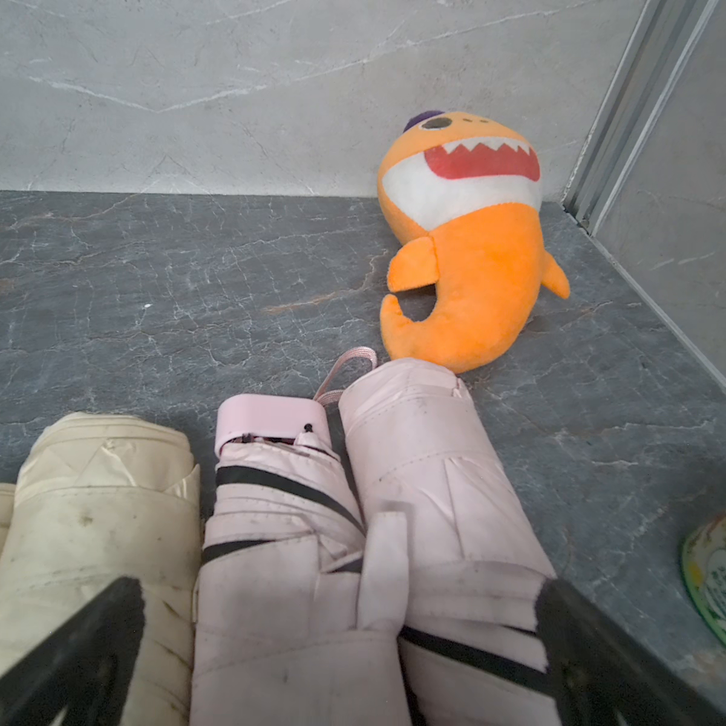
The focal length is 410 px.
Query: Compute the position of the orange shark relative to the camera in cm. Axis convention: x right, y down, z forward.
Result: [7.3, -6.5, 25.2]
